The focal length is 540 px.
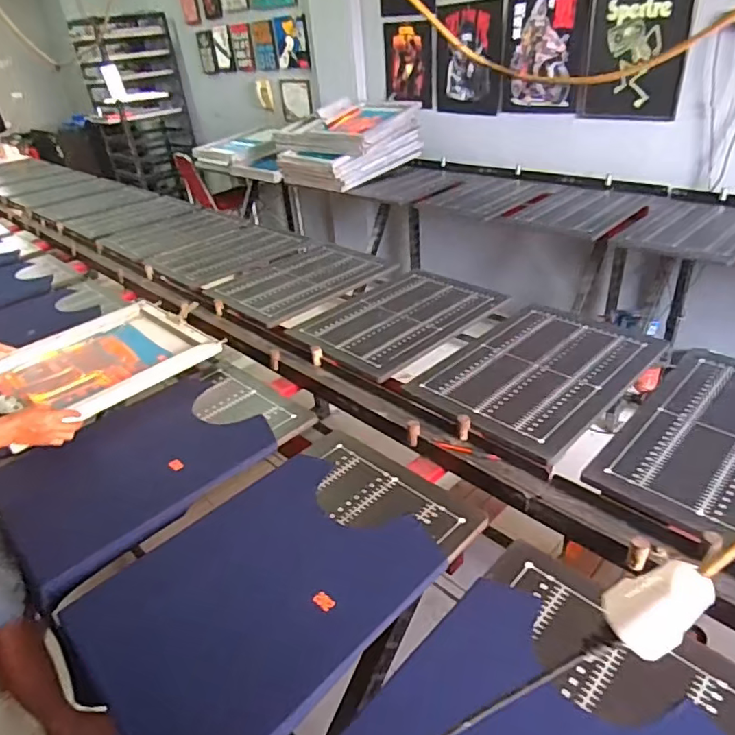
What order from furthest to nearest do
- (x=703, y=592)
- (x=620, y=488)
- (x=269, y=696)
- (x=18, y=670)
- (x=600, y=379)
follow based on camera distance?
1. (x=18, y=670)
2. (x=600, y=379)
3. (x=620, y=488)
4. (x=269, y=696)
5. (x=703, y=592)

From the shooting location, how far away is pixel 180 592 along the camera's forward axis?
3.092 ft

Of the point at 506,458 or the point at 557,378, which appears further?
the point at 557,378

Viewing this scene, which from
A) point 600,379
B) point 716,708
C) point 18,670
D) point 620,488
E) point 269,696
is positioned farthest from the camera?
point 18,670

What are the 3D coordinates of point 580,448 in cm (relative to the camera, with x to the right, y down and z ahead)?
(46.1, 17.4, 117.0)

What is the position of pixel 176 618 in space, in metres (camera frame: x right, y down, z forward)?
(-0.321, 0.421, 0.915)

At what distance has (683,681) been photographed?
70.8cm

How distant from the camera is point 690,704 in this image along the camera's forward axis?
68.2 centimetres

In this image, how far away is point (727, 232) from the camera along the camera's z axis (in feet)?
6.845

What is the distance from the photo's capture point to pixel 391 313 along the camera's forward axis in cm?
175.9

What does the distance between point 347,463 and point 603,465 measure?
50.7cm

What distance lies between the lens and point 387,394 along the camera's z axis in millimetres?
1282

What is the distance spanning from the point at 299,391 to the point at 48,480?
0.621 metres

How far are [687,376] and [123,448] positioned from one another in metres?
1.382

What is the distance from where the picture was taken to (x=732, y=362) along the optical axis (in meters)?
1.367

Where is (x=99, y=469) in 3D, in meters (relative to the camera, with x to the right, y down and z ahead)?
(-0.643, 0.244, 1.308)

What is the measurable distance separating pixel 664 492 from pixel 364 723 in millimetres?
670

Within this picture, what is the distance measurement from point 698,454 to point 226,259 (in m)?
1.923

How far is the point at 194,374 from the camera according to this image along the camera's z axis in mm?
1526

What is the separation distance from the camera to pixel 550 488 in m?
1.009

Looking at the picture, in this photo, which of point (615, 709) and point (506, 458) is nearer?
point (615, 709)

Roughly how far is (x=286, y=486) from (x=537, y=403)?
0.602m
